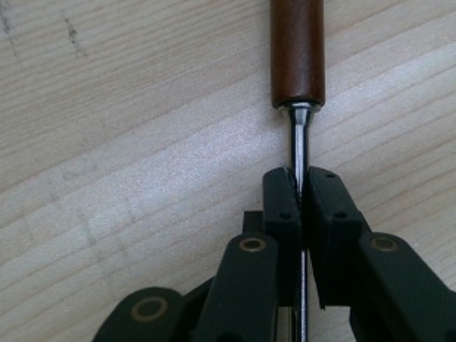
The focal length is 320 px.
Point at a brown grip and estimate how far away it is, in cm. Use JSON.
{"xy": [297, 66], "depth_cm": 8.3}
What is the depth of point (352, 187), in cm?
11.5
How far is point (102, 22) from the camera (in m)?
0.115
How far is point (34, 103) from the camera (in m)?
0.113
